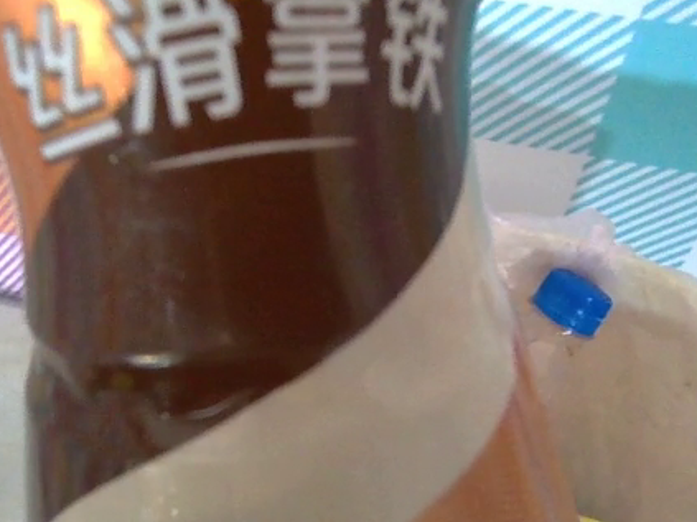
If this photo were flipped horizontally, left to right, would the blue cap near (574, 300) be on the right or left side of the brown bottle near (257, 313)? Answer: Left
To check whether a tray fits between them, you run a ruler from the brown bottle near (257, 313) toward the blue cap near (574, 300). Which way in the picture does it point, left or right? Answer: Right
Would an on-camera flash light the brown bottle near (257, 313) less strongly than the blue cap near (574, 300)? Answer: No
